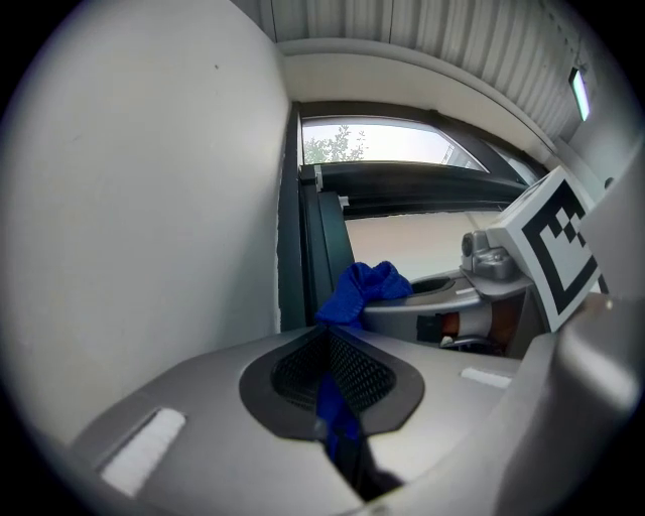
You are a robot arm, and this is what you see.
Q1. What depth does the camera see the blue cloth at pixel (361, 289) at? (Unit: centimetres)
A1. 11.3 cm

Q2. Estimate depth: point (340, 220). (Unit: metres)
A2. 0.216 m

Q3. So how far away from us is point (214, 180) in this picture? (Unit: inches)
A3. 3.5 in

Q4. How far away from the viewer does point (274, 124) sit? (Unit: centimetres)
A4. 25.6 cm

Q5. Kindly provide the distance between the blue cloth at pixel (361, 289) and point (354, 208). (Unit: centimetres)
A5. 16.7 cm

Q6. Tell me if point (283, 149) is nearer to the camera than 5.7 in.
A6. no

